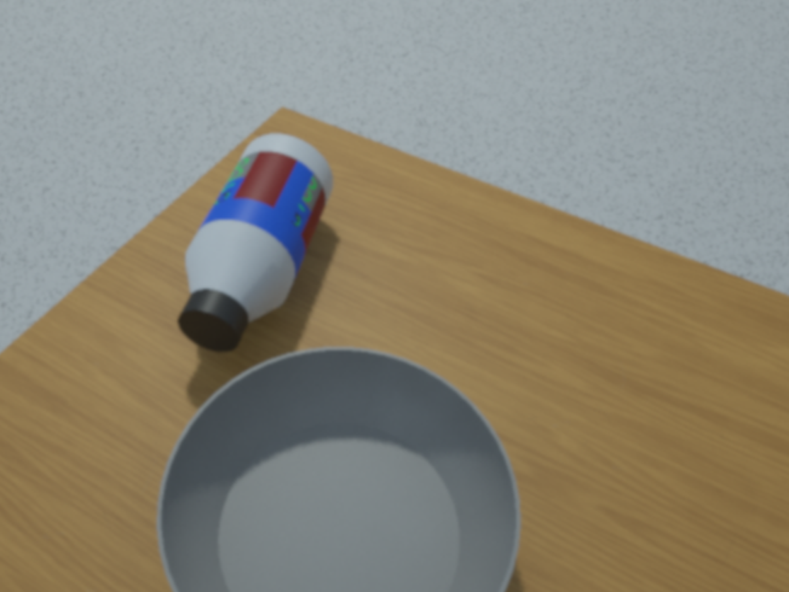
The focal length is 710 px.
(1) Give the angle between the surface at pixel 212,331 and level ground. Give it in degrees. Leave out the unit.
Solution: 90
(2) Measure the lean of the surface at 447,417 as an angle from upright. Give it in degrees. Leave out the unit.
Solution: 23
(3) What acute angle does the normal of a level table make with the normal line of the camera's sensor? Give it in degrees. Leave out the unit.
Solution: 41
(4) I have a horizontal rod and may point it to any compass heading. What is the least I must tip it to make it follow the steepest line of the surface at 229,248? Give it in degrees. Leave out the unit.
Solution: 30
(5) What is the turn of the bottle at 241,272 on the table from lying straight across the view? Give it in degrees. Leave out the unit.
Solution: 77
